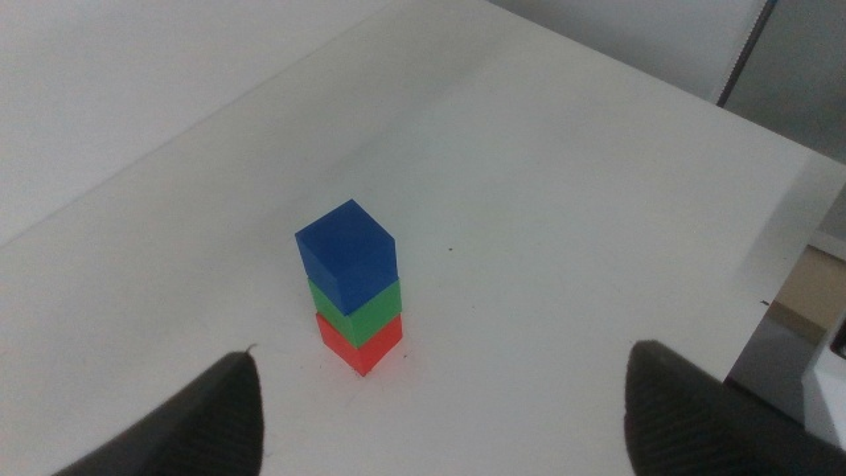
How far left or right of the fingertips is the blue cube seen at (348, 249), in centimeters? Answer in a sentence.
The lateral offset of the blue cube seen at (348, 249) from the gripper fingertips is 5.6 centimeters to the left.
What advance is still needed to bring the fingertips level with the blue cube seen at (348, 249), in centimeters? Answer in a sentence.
Depth-wise, along the approach, the blue cube seen at (348, 249) lies in front of the fingers by 28.6 centimeters.
